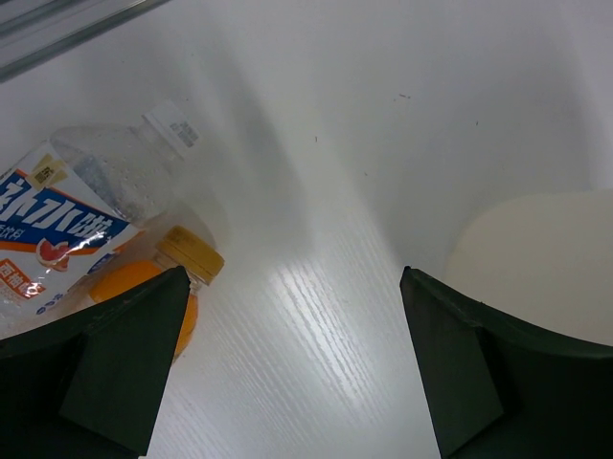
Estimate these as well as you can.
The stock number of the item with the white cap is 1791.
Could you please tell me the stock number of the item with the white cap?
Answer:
1791
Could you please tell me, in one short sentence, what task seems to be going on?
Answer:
A gripper seems to be reaching in to pick up an item.
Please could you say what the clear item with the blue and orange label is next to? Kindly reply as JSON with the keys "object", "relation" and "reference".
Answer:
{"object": "clear bottle with blue and orange label", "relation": "next to", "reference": "orange item with yellowish cap"}
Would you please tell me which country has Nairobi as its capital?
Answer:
Kenya
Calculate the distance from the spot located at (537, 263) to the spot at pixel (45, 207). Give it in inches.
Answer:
13.5
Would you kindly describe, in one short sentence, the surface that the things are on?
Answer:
They are on a smooth white surface with a few small dark marks.
